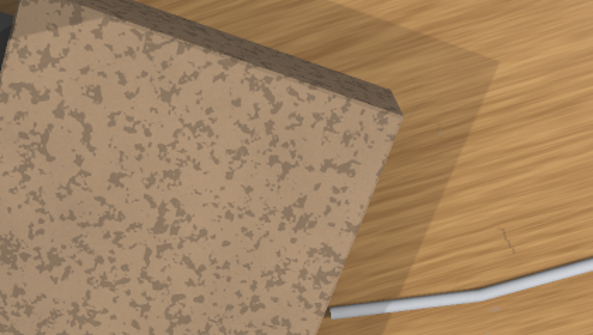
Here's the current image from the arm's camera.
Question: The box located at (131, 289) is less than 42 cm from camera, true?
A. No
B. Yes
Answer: B

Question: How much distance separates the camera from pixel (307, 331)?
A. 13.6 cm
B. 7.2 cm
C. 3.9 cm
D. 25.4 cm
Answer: D

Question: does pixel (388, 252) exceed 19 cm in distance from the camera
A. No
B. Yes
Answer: B

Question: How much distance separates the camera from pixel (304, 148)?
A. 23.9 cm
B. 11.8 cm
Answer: A

